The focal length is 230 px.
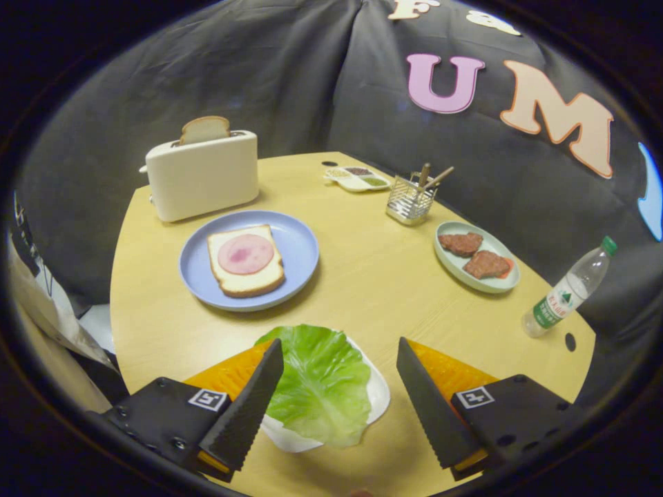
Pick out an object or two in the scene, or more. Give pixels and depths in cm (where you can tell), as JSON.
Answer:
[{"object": "cream toaster", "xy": [203, 177], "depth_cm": 34.9}, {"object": "blue plate", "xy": [300, 243], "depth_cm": 36.0}, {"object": "green lettuce leaf", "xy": [321, 381]}, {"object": "wire basket", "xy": [409, 199]}, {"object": "pale green oval dish", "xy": [476, 279], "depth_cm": 31.1}, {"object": "small divided sauce tray", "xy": [357, 179], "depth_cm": 60.2}]

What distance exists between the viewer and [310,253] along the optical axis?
337mm

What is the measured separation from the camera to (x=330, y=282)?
33.3 centimetres

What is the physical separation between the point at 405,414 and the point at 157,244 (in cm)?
50.1

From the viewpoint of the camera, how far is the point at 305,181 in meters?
0.595

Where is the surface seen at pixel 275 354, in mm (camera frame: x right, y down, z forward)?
(-37, 76, 125)

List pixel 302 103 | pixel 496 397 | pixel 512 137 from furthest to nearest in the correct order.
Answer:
pixel 302 103 → pixel 512 137 → pixel 496 397

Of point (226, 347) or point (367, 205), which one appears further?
point (367, 205)

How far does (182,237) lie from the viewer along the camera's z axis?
1.193ft

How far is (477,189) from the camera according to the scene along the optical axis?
53.1 cm

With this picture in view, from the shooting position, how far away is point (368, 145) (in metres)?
0.785

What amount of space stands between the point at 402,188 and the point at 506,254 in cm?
28.4

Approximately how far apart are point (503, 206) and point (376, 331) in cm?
53.0

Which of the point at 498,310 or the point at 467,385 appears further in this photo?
the point at 498,310

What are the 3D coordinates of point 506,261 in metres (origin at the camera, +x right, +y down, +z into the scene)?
(0.356, 0.026, 0.361)

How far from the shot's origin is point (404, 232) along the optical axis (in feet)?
1.468

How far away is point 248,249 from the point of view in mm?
324

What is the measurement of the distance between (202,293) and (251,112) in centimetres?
83.4
